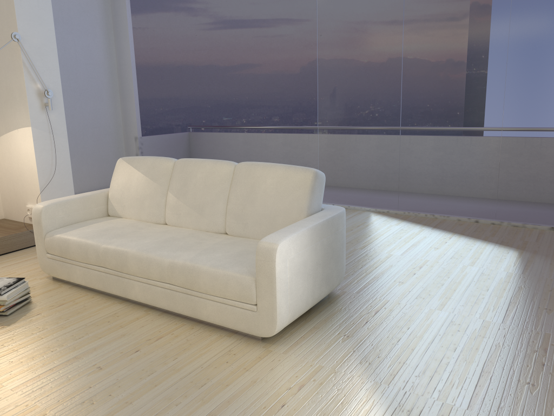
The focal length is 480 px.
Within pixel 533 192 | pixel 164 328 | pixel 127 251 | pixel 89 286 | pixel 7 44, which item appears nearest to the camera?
pixel 164 328

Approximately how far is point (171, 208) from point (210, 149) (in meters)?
4.66

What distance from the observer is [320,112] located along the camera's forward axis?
18.4 feet

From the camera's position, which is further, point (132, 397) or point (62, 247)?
point (62, 247)

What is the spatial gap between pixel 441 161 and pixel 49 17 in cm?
402

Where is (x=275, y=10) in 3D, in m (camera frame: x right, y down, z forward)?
(-0.03, -4.28, 10.38)

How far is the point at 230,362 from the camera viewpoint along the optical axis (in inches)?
93.5

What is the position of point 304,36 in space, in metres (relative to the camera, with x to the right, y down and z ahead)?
(0.60, -3.77, 10.57)

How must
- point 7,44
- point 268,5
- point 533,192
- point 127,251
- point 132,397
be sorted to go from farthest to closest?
point 268,5
point 533,192
point 7,44
point 127,251
point 132,397

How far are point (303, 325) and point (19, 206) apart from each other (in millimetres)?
3373

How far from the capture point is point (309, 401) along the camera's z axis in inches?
80.7

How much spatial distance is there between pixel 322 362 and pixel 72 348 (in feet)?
4.36

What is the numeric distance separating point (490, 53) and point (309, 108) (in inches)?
259

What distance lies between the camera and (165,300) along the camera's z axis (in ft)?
9.50

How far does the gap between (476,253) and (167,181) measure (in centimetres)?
253

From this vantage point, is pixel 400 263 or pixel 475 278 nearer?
pixel 475 278

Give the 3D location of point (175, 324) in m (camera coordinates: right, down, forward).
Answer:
(-0.59, 0.68, 2.79)

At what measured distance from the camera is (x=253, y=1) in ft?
33.8

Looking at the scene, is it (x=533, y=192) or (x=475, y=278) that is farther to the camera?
(x=533, y=192)

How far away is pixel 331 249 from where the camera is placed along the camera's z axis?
2.91 m

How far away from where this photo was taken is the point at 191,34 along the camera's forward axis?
10.3 metres

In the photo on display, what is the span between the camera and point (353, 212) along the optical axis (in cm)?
546

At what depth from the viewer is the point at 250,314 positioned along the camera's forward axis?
255 cm
